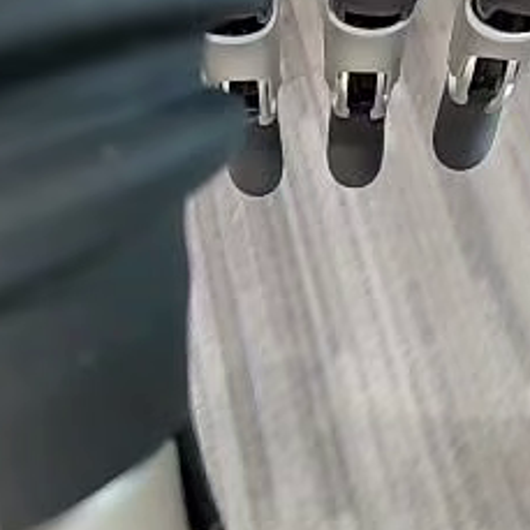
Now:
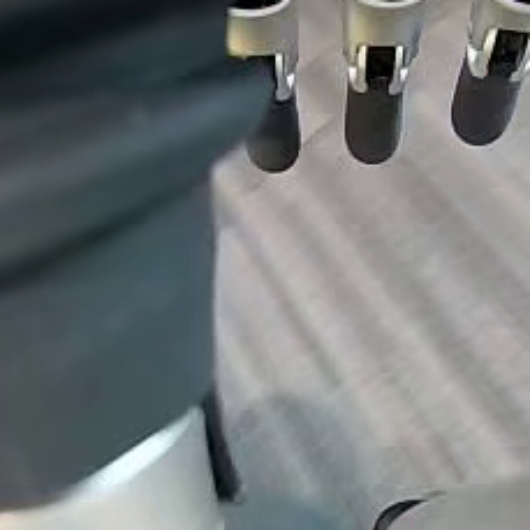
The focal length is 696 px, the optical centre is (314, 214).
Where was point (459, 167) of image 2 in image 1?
[303, 201]
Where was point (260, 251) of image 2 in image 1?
hidden
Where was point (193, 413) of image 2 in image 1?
on the gripper
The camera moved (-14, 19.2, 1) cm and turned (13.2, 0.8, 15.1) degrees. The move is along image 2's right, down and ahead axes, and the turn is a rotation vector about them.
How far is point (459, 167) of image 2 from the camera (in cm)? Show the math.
In image 1: (303, 201)
Lens distortion: small
Without the rotation = (303, 201) rotated by (-13.2, -0.8, -15.1) degrees = (311, 366)
Parallax in y = 366 − 167 = 199 px
Pixels from centre = 366 − 214 = 152 px
Depth = (focal length × move down − pixels from centre × move ahead) ÷ parallax = (696 × 19.2 − 152 × 1) ÷ 199 = (13363.2 − 152) ÷ 199 = 13211.2 ÷ 199 = 66.4 cm
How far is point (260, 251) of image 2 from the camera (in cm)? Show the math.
In image 1: hidden, so can't triangulate
Depth ≈ 73.9 cm
